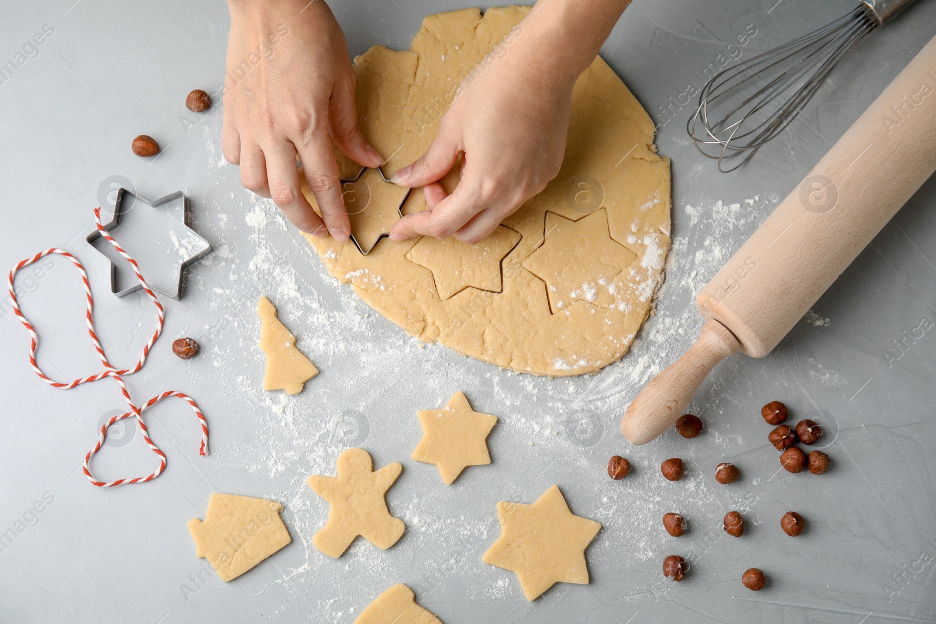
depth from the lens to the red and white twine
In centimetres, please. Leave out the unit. 48.5
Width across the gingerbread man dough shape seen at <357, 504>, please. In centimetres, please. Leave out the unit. 6.0
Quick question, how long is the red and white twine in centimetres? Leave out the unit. 16.0
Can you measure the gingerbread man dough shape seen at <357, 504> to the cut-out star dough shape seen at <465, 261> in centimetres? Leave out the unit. 16.7
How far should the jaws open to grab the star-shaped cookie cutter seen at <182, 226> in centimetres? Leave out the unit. 7.9
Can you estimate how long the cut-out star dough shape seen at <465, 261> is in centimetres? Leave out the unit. 7.1
